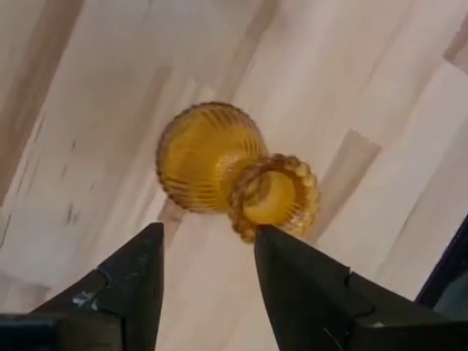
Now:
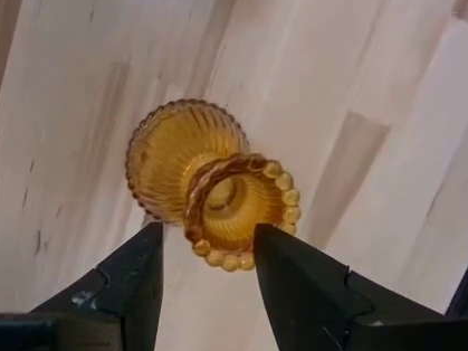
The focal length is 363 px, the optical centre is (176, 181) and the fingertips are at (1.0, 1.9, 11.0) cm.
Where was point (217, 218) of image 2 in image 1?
[251, 205]
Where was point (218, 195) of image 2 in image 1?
[252, 186]
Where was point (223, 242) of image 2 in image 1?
[253, 223]
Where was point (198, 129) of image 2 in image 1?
[226, 129]
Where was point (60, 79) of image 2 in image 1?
[110, 72]
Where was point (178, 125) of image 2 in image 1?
[209, 124]
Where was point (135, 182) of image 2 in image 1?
[165, 169]
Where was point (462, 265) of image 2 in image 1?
[427, 271]
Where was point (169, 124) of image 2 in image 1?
[202, 122]
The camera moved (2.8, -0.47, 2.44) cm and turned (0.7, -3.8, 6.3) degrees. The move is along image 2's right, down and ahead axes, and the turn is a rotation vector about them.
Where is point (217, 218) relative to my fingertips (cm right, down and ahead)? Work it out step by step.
Same point in image 1: (251, 205)
Lens distortion: small
With the camera's turn undone = (251, 205) rotated by (-0.7, 3.8, -6.3) degrees = (279, 200)
Disparity in x = 279 - 217 = 62 px
Pixels from centre = 279 - 176 = 103 px
Depth = (focal length * move right - pixels from centre * move ahead) / disparity = (363 * 2.8 - 103 * 2.44) / 62 = (1016.4 - 251.32) / 62 = 765.08 / 62 = 12.3 cm
Right of the camera = (x - centre x) * depth / focal length = (217 - 176) * 12.3 / 363 = 1.4 cm
Down from the camera = (y - centre y) * depth / focal length = (218 - 181) * 12.3 / 363 = 1.3 cm
Offset = (right, down, depth) - fingertips = (1.4, 1.3, 12.3) - (1.0, 1.9, 11.0) = (0.4, -0.6, 1.3) cm
Between the fingers? no
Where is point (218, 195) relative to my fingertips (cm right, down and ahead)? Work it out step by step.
Same point in image 1: (252, 186)
Lens distortion: small
With the camera's turn undone = (252, 186) rotated by (-0.7, 3.8, -6.3) degrees = (278, 181)
Disparity in x = 278 - 218 = 60 px
Pixels from centre = 278 - 176 = 102 px
Depth = (focal length * move right - pixels from centre * move ahead) / disparity = (363 * 2.8 - 102 * 2.44) / 60 = (1016.4 - 248.88) / 60 = 767.52 / 60 = 12.8 cm
Right of the camera = (x - centre x) * depth / focal length = (218 - 176) * 12.8 / 363 = 1.5 cm
Down from the camera = (y - centre y) * depth / focal length = (195 - 181) * 12.8 / 363 = 0.5 cm
Offset = (right, down, depth) - fingertips = (1.5, 0.5, 12.8) - (1.0, 1.9, 11.0) = (0.5, -1.4, 1.8) cm
Between the fingers? no
